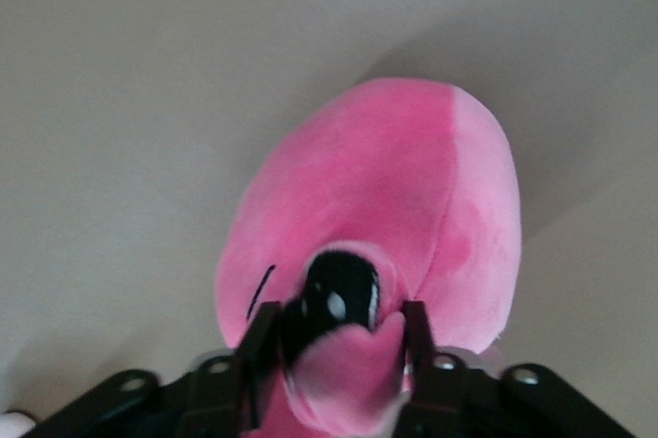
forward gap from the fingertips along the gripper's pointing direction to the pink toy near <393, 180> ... 16 millimetres
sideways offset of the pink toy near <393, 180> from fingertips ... 19 millimetres right
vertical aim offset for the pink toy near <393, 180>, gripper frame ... 50 millimetres up
